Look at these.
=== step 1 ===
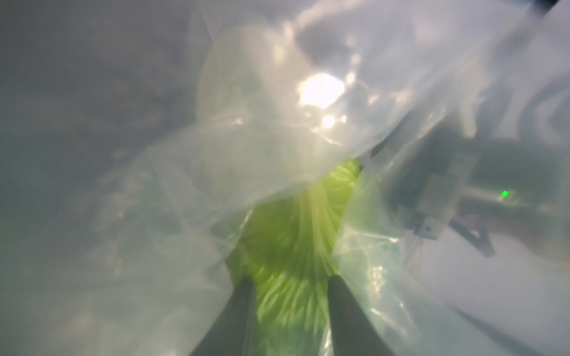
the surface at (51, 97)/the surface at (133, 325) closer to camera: surface at (51, 97)
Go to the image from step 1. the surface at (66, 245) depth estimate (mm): 104
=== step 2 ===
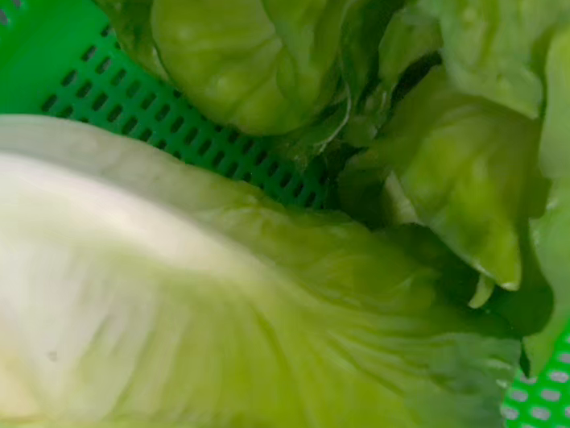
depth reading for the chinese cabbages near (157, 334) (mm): 128
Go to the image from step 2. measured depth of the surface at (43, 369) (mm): 121
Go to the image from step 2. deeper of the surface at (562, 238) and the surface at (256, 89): surface at (256, 89)
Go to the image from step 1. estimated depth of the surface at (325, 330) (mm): 84
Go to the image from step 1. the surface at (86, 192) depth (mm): 105
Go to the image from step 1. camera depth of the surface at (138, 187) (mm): 120
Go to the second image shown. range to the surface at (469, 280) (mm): 167
